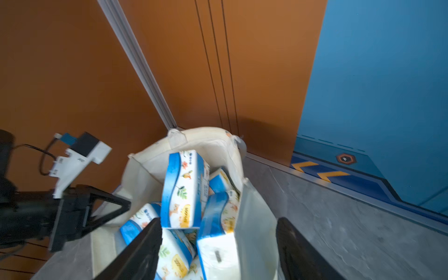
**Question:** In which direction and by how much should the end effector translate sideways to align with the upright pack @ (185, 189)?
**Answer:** left by 6.3 centimeters

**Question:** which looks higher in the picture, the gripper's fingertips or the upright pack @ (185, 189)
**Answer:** the upright pack @ (185, 189)

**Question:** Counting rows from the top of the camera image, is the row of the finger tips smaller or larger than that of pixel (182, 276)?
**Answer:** smaller

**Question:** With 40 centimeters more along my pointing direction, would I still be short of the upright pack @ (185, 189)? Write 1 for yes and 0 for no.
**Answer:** 0

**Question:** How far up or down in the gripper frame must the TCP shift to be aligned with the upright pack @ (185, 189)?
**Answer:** down by 11.9 centimeters

